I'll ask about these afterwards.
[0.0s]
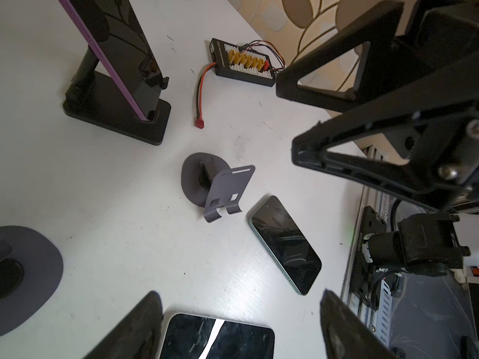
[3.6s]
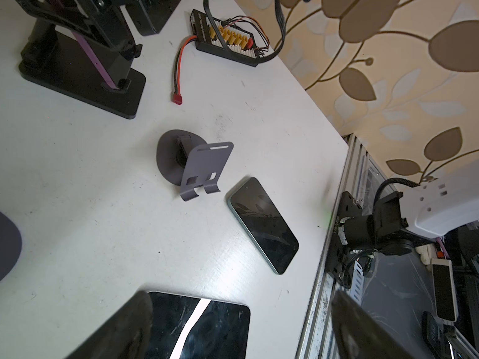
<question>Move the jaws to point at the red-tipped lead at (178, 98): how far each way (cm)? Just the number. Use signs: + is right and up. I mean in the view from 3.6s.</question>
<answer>(-9.4, +5.7)</answer>
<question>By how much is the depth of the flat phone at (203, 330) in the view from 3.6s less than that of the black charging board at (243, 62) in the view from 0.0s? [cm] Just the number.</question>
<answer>17.1</answer>
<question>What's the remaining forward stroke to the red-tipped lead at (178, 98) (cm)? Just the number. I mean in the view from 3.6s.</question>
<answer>27.5</answer>
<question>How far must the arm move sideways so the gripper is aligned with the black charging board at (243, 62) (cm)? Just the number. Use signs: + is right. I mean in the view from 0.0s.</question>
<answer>+0.7</answer>
